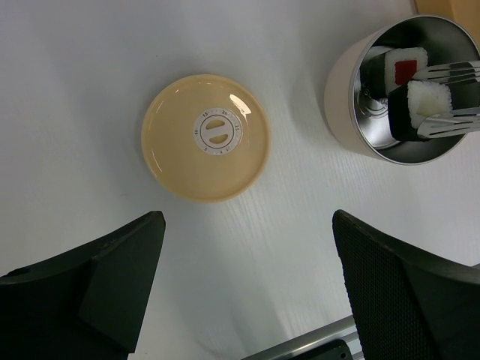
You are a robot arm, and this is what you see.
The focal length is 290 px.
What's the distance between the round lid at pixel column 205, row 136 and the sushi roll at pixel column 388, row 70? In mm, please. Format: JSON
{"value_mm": 172}
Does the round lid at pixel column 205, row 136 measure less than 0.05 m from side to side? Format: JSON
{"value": false}
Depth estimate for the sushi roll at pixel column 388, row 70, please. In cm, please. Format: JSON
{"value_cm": 25.6}
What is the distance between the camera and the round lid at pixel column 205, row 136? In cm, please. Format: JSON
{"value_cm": 26.1}
